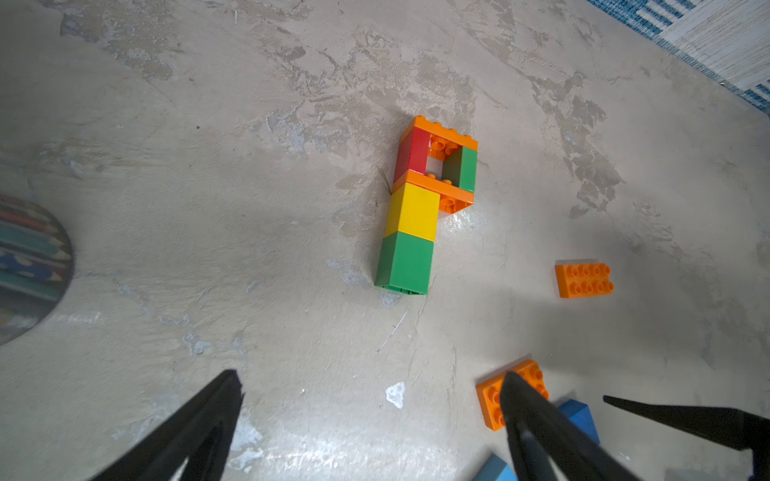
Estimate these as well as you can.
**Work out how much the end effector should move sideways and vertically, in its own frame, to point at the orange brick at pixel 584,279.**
In the gripper's frame, pointing the fingers straight at the orange brick at pixel 584,279 calls for a shift of 22.0 centimetres to the right and 7.8 centimetres down.

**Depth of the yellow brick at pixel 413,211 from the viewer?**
Maybe 20.9 centimetres.

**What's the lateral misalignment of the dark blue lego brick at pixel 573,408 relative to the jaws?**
Estimate: 18.4 centimetres to the right.

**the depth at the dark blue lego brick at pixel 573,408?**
Around 24.6 centimetres.

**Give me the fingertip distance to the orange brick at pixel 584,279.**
About 28.7 centimetres from the orange brick at pixel 584,279.

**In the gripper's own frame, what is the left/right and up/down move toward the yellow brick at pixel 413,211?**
Slide 3.2 centimetres to the right and 0.8 centimetres up.

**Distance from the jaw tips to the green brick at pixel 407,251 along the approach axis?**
Roughly 11.2 centimetres ahead of the tips.

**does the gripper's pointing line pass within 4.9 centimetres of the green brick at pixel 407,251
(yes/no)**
yes

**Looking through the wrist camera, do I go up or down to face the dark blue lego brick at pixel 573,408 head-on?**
Down, in the image.

